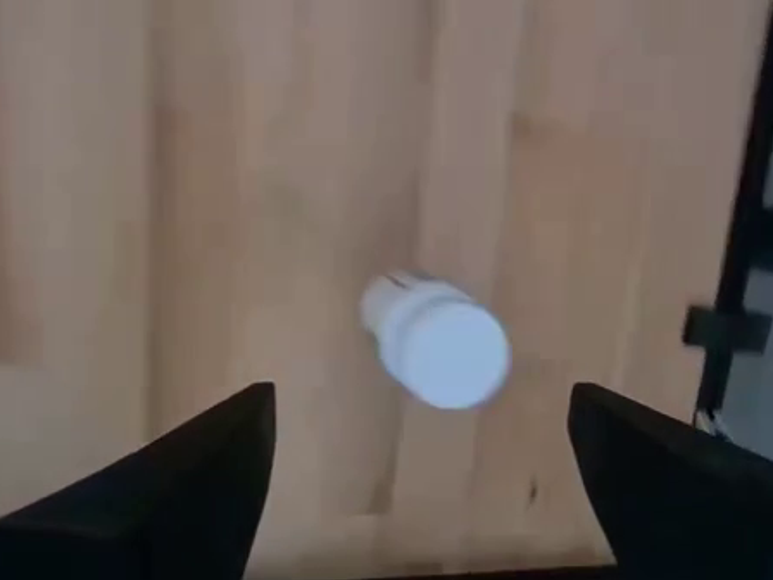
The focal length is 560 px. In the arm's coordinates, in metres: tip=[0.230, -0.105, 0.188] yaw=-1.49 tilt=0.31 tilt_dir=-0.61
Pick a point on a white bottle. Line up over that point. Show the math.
White bottle: pixel (437, 330)
Where the gripper would land: (325, 309)
Error right in the image ≈ 0.034 m
Error up in the image ≈ 0.000 m
Image right, in the arm's axes = (cos(yaw), sin(yaw)) = (cos(-1.49), sin(-1.49)) = (0.081, -0.997)
Image up, in the arm's axes = (-sin(yaw), cos(yaw)) = (0.997, 0.081)
Move = error right × image right + error up × image up = 0.034 × (0.081, -0.997) + 0.000 × (0.997, 0.081) = (0.003, -0.034) m
Target = tip + move = (0.230, -0.105) + (0.003, -0.034) = (0.233, -0.139) m
Distance to move = √(0.003² + (-0.034)²) = 0.034 m
Lined up before the move (within 0.02 m)? 0.034 ≥ 0.02, so no
